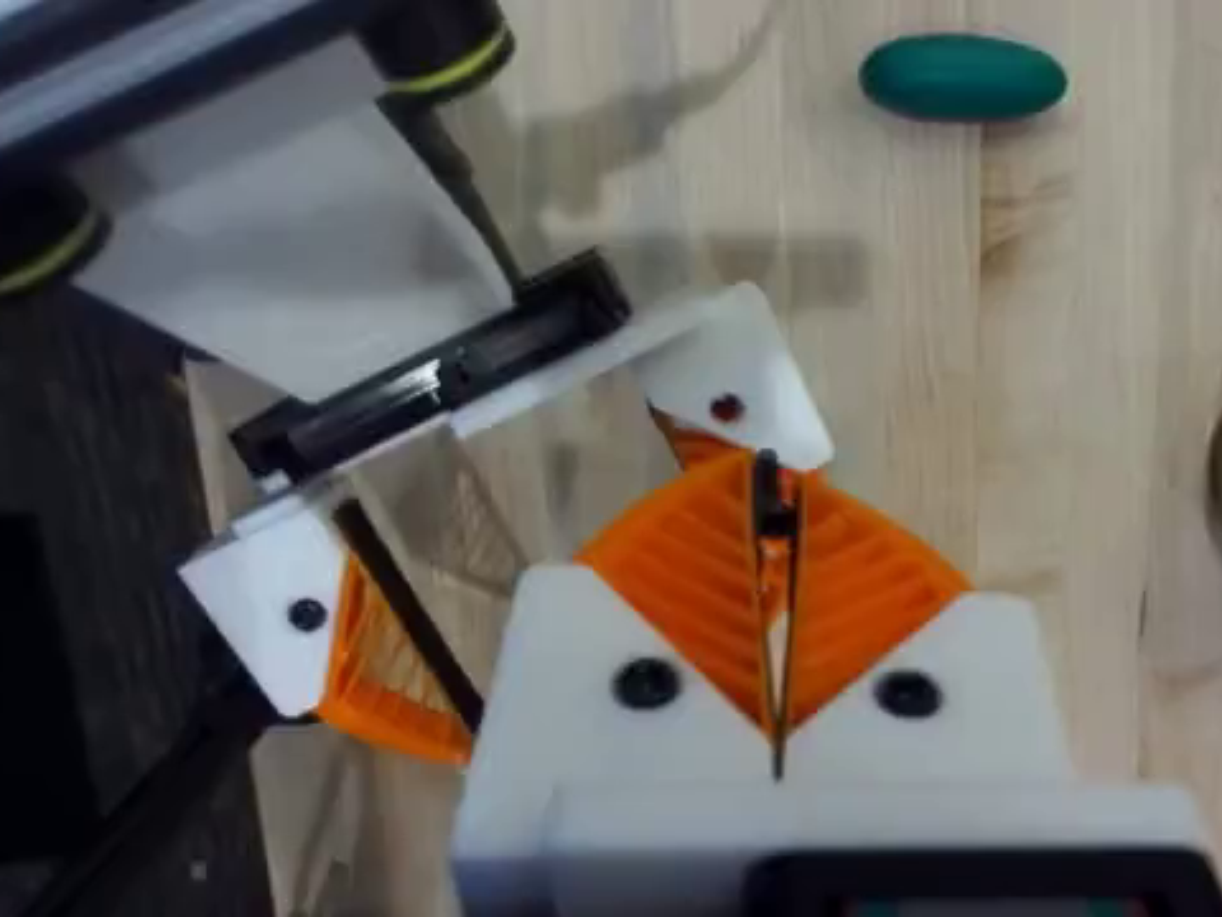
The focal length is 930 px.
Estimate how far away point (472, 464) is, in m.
0.430
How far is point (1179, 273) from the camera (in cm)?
45.0
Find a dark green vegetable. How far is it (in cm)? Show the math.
Pixel: (943, 77)
Endpoints: (861, 77), (1065, 77)
Apparent size = 1065 - 861 = 204 px
Actual size ~ 8.7 cm
Distance = focal length * actual size / apparent size = 930 * 8.7 / 204 = 39.7 cm
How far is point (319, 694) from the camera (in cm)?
26.3
